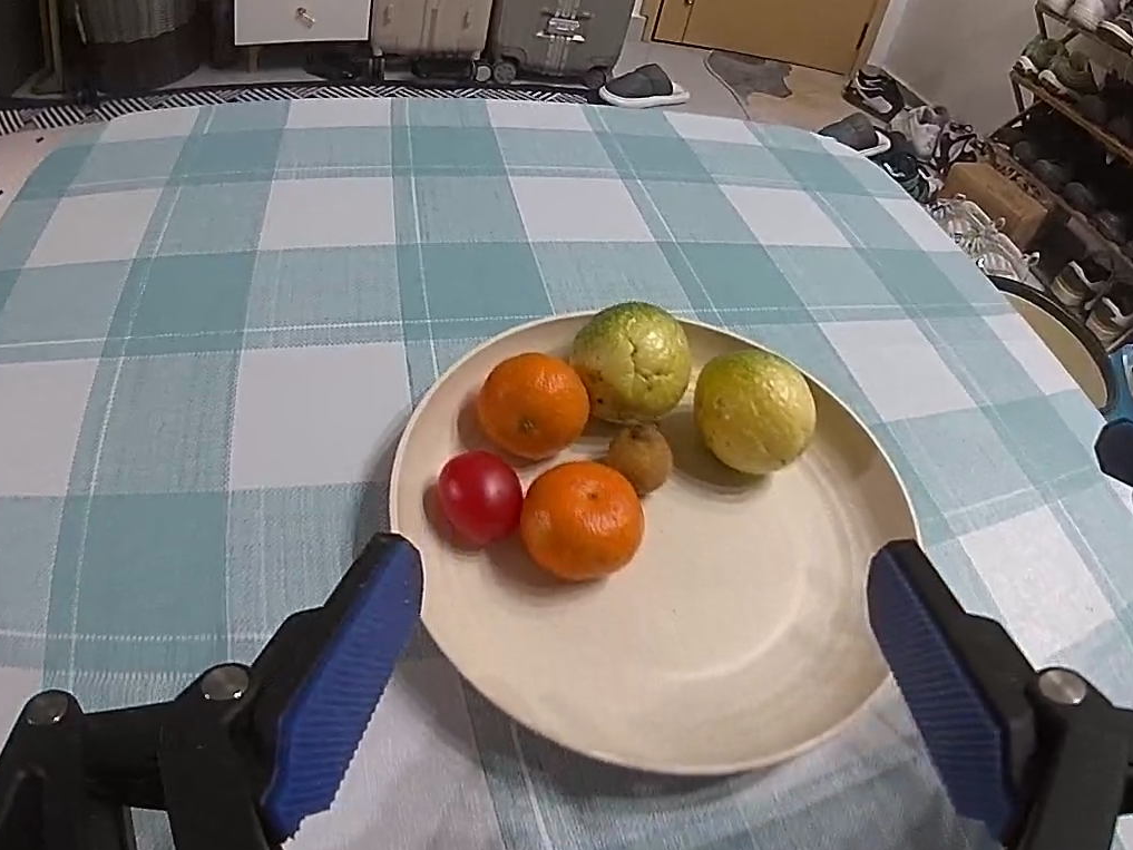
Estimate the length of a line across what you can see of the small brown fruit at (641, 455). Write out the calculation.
Actual size ≈ 2.8 cm
Edges: (617, 433), (667, 479)
Size in pixels = √((667 − 617)² + (479 − 433)²) = 68 px
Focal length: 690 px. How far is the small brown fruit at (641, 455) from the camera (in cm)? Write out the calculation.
Depth = focal length × actual size ÷ size in pixels = 690 × 2.8 ÷ 68 = 28.4 cm
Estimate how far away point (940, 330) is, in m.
0.448
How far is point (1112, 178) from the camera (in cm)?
151.3
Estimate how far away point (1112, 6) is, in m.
1.298
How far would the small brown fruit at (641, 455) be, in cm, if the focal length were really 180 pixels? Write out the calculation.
Depth = focal length × actual size ÷ size in pixels = 180 × 2.8 ÷ 68 = 7.4 cm
